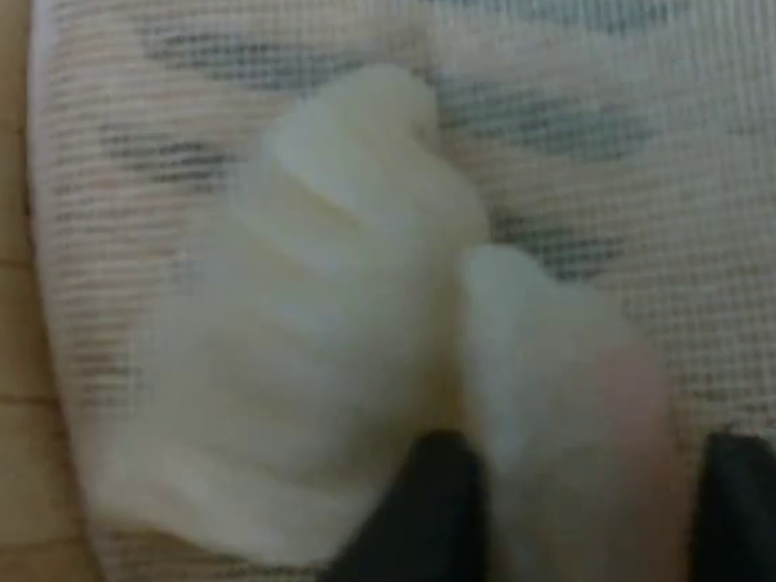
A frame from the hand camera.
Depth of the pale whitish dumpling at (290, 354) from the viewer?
It's 0.118 metres away.

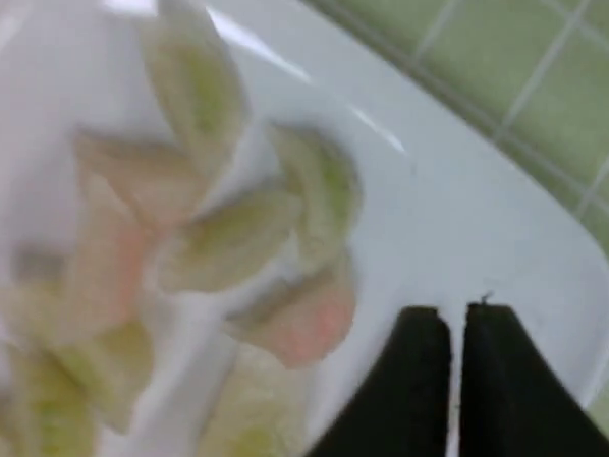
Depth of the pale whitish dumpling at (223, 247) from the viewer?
It's 0.306 metres away.

